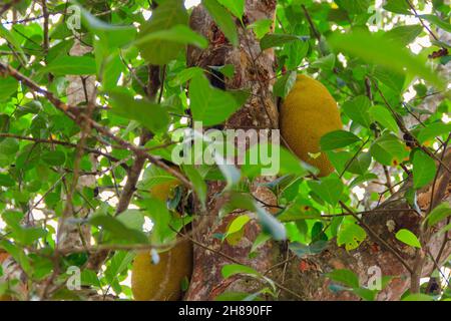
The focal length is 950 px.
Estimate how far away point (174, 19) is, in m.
1.513
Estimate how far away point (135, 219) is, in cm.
159.9
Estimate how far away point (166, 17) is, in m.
1.519
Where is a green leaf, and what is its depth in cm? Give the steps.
Position in the image: (384, 54)
Edges: (333, 34), (444, 82)
Size in the image = sqrt((444 - 333)^2 + (82 - 34)^2) = 121 px
Actual size: about 14.0 cm
Distance = focal length * actual size / size in the image = 950 * 14.0 / 121 = 109.9 cm
